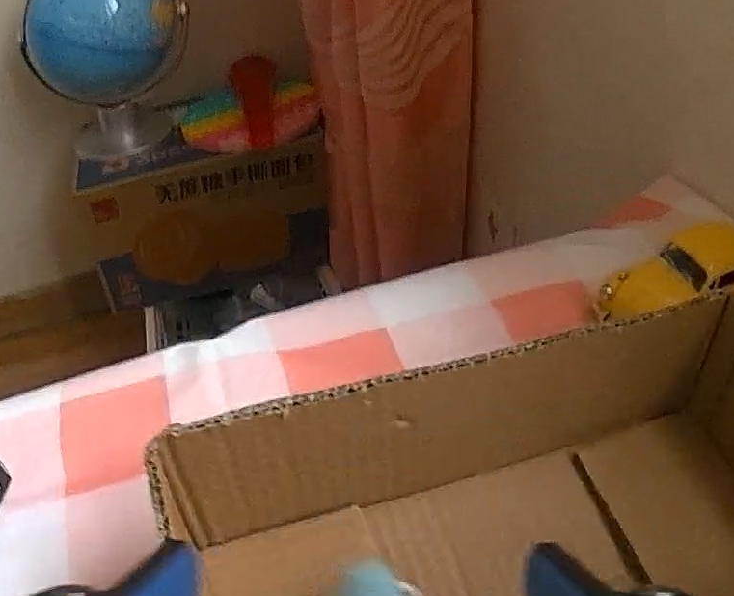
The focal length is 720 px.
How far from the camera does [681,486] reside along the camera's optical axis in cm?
26.9

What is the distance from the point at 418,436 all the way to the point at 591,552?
8.2cm

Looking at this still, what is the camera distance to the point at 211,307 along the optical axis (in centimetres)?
102.9

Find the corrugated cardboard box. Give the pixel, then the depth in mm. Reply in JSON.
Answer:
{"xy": [427, 403], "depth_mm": 246}

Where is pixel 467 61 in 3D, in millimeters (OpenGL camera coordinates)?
(107, 256, -740)

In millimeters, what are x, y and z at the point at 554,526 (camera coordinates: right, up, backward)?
(73, -87, -262)

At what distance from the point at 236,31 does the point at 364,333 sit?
2.698 ft

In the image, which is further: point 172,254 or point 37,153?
point 37,153

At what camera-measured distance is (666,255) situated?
0.347 m

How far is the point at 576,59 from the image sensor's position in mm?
571

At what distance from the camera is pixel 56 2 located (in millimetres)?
756

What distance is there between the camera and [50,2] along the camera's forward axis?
0.757m

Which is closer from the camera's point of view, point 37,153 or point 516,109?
point 516,109

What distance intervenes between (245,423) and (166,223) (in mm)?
739

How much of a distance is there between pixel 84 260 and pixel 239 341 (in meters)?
0.922

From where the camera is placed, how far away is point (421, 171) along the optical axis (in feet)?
2.602

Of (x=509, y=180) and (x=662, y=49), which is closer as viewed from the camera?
(x=662, y=49)

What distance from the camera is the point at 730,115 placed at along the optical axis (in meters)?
0.410
